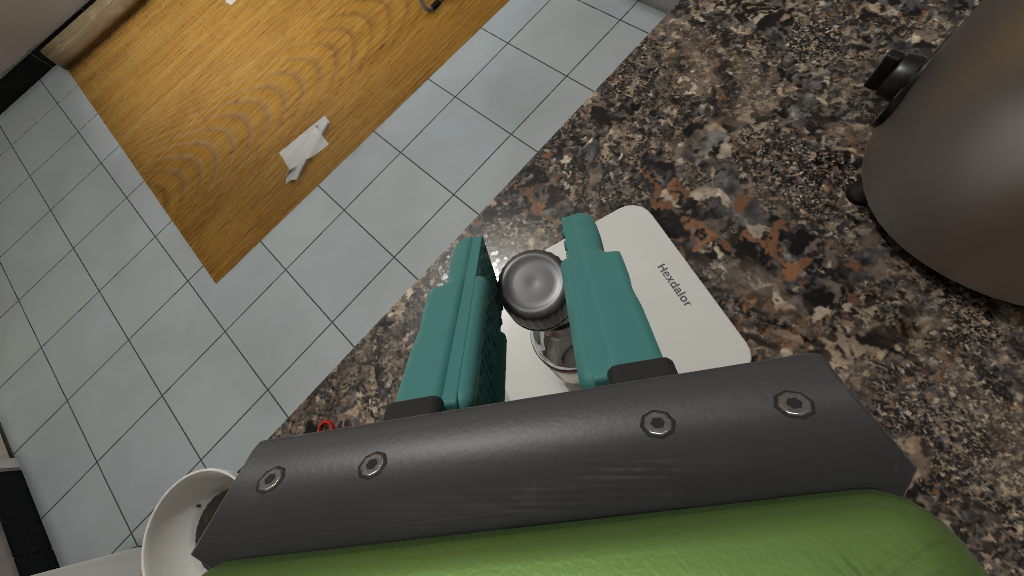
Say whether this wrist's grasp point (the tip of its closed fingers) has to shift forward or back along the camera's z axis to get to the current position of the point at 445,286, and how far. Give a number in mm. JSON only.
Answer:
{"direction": "back", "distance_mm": 30}

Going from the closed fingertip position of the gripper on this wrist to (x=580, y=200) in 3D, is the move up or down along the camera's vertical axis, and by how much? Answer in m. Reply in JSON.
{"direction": "up", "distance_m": 0.074}

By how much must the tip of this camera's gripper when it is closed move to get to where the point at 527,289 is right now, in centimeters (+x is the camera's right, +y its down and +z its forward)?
(-0.1, 1.1, -0.6)

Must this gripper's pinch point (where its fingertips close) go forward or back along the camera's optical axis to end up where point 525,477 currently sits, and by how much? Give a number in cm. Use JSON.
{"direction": "back", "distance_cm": 9.6}

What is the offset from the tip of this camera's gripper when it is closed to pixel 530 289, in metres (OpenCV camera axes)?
(0.000, 0.011, -0.006)

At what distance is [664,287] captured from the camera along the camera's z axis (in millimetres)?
347

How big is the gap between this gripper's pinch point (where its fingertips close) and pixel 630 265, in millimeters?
226

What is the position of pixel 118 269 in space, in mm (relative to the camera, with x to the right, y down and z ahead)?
(-1649, -78, 1759)

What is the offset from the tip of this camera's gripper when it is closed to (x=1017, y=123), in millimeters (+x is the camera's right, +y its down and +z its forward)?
(255, -75, 64)

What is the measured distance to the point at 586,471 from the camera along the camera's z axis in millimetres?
56

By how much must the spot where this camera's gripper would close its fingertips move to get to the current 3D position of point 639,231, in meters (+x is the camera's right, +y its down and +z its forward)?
(0.105, -0.039, 0.213)

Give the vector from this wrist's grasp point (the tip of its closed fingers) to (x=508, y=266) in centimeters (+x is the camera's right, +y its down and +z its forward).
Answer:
(-0.8, 0.3, -0.2)

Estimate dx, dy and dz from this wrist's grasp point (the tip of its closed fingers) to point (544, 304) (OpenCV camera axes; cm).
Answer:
(0.5, 1.6, -0.9)

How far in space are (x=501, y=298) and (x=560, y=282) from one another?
0.070ft

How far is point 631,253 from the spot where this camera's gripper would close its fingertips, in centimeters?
23.0

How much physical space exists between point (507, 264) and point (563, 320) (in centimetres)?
3.0

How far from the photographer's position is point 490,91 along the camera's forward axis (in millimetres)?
1637

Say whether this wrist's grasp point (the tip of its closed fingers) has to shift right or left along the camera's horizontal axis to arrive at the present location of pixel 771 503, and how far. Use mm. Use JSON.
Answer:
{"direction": "right", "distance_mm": 23}

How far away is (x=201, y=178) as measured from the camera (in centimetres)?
181.7

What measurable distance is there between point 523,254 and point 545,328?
29 millimetres
